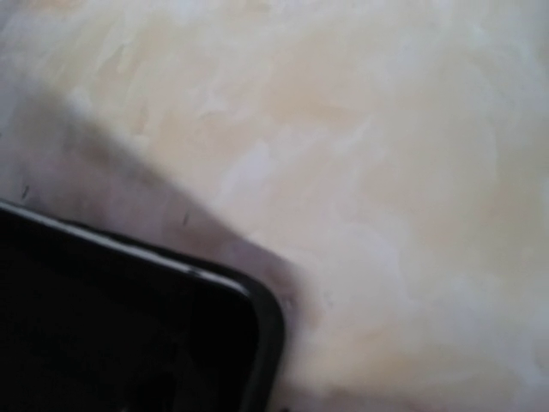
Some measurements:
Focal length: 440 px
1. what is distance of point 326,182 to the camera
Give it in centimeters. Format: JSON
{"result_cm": 10.7}
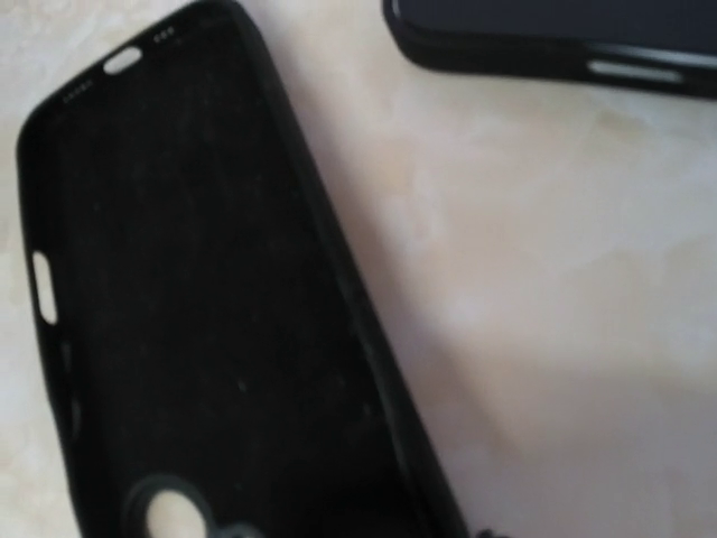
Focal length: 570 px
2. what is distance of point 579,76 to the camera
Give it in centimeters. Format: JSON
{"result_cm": 10.7}
